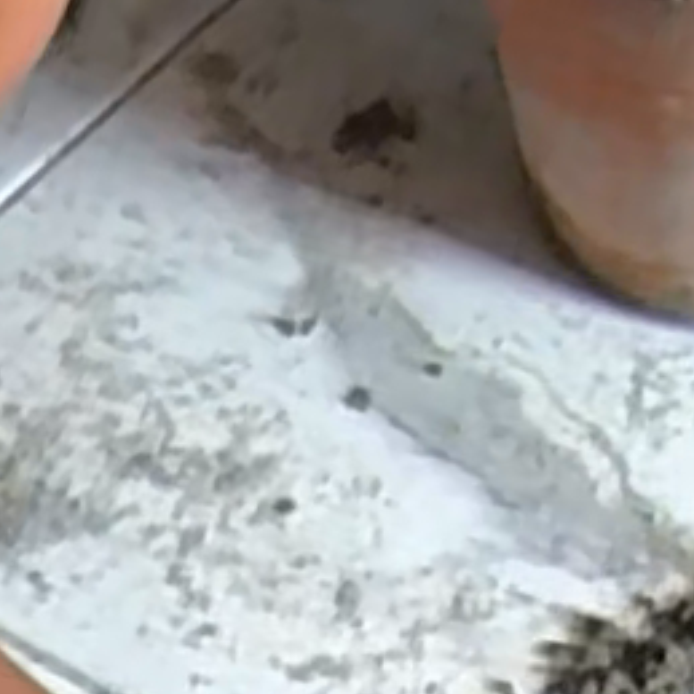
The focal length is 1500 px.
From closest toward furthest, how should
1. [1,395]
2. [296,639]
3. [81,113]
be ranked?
[296,639], [1,395], [81,113]

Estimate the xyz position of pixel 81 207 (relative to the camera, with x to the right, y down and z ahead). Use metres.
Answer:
(-0.113, -0.060, 0.663)

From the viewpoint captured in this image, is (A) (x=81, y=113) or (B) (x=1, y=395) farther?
(A) (x=81, y=113)

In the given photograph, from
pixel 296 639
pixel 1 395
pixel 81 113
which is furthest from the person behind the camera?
pixel 81 113

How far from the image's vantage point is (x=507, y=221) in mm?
649

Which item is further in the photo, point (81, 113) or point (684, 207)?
point (81, 113)

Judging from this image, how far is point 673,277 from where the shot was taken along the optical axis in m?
0.581

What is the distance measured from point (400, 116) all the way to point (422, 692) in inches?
10.83

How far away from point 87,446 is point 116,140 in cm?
16.0

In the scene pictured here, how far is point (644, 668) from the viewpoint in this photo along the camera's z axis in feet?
1.678

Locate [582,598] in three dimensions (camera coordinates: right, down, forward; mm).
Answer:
(85, 90, 535)

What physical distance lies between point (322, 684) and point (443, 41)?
331mm

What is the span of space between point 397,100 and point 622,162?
0.170 meters

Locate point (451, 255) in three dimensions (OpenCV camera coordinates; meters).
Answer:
(0.045, -0.039, 0.642)

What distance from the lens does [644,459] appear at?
1.880 feet

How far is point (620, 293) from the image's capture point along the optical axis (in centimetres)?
60.9

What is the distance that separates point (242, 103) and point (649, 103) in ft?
0.812

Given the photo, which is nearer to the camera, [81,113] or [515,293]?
[515,293]

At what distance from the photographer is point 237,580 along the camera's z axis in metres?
0.548

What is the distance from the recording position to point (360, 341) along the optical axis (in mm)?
614

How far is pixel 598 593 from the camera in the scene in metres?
0.536

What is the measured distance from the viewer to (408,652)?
1.727ft

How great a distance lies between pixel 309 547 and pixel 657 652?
0.131 m
